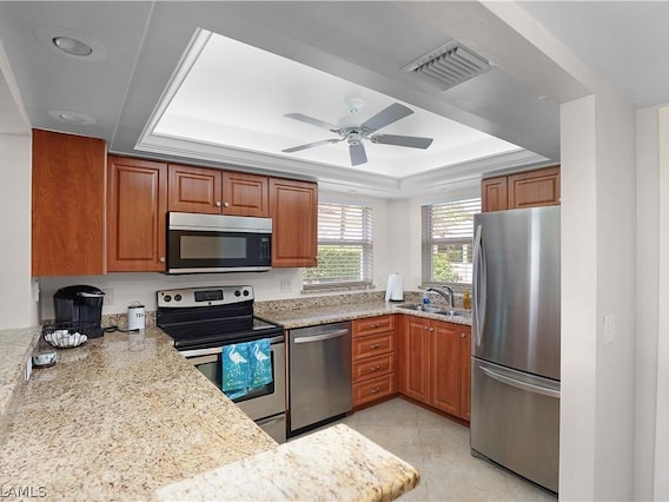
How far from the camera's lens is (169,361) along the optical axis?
6.11 feet

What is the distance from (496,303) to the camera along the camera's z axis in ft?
8.09

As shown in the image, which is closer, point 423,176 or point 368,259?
point 423,176

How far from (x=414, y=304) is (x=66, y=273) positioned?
3144 millimetres

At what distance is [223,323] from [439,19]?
259 centimetres

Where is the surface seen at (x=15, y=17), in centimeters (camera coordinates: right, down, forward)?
(-91, -67, 105)

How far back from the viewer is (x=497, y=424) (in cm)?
249

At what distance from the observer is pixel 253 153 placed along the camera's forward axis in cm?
287

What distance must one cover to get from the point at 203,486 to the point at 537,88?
170cm

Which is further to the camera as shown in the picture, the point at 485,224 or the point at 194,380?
the point at 485,224

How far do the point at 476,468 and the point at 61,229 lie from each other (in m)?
3.05

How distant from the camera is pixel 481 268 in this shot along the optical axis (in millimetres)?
2584

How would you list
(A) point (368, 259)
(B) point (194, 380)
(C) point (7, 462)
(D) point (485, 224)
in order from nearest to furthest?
(C) point (7, 462) → (B) point (194, 380) → (D) point (485, 224) → (A) point (368, 259)

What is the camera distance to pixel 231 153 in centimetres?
278

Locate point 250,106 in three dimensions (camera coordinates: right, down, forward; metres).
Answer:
(-0.59, -1.02, 2.58)

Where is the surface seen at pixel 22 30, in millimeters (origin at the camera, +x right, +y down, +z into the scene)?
(-942, -668, 1118)

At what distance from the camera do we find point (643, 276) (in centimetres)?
180

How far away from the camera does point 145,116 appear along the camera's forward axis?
1858 millimetres

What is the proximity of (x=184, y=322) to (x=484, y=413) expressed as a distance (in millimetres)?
2372

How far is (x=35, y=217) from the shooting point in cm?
206

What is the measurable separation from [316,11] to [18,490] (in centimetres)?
143

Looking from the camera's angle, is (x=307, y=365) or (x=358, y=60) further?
(x=307, y=365)

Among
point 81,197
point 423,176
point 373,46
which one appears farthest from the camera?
point 423,176
